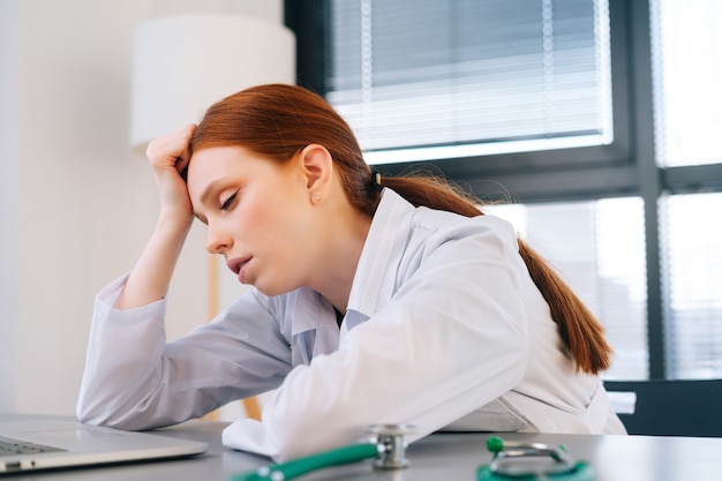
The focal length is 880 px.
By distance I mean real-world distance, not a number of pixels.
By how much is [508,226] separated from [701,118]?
1.52 meters

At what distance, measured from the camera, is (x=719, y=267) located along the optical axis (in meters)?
2.32

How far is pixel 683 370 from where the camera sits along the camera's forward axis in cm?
234

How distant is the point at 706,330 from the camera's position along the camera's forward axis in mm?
2324

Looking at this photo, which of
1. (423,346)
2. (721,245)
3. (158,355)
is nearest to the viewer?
(423,346)

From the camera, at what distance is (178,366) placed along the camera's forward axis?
1313mm

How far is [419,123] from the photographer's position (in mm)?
2707

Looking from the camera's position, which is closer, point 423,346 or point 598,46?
point 423,346

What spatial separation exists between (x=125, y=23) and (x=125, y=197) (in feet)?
1.82

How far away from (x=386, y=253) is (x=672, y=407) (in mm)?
545

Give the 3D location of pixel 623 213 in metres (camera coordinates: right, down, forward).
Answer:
(0.73, -0.07, 2.44)

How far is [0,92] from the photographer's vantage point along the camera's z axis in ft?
7.80

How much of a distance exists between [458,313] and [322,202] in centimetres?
43

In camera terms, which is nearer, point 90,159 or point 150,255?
point 150,255

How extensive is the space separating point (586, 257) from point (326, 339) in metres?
1.35

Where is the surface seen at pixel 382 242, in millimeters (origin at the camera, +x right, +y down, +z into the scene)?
(28, 3, 1135)

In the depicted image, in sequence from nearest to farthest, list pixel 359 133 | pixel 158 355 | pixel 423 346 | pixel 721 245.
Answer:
pixel 423 346
pixel 158 355
pixel 721 245
pixel 359 133

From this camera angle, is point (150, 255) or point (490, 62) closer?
point (150, 255)

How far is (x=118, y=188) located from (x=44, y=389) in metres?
0.65

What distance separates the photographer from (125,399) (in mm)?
1229

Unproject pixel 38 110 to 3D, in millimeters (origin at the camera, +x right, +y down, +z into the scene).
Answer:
(-896, -362, 2434)

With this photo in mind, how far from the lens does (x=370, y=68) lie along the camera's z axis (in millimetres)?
2803

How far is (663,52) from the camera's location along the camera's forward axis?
2424mm
